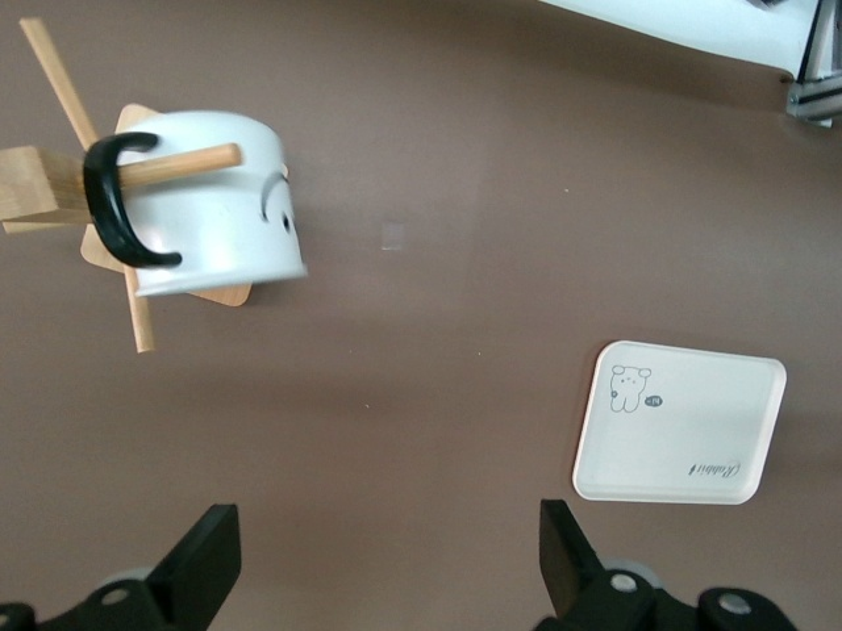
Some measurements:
Q: Suppose a camera move to centre the cup located at (217, 229) is too small. Which side of centre will the cup located at (217, 229) still be on, left or right?
A: left
Q: If this photo were printed mirror-reversed across a two-page spread, which page would the cup located at (217, 229) be on, right or left?
A: right
